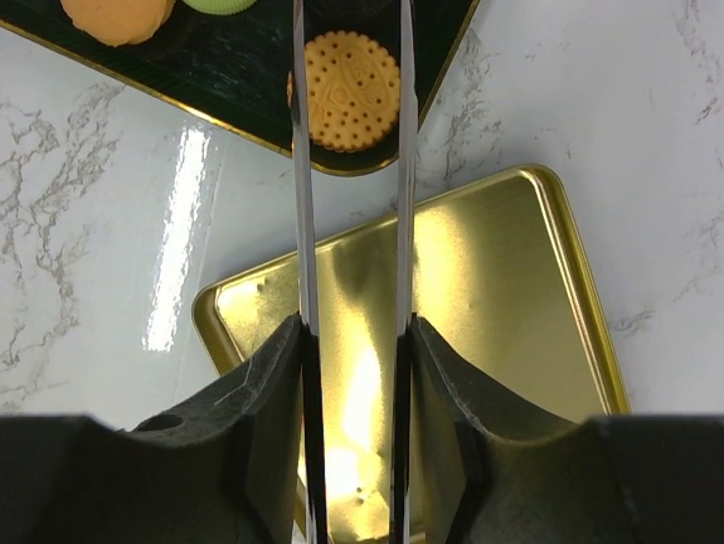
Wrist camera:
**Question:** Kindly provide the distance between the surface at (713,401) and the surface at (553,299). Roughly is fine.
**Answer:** 11 centimeters

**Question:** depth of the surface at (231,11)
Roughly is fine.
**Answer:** 20 centimeters

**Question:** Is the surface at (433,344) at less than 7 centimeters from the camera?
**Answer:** nope

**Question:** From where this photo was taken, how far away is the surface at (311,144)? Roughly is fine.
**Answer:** 21 centimeters

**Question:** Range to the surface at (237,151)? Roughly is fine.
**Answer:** 22 centimeters

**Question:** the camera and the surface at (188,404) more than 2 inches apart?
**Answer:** yep

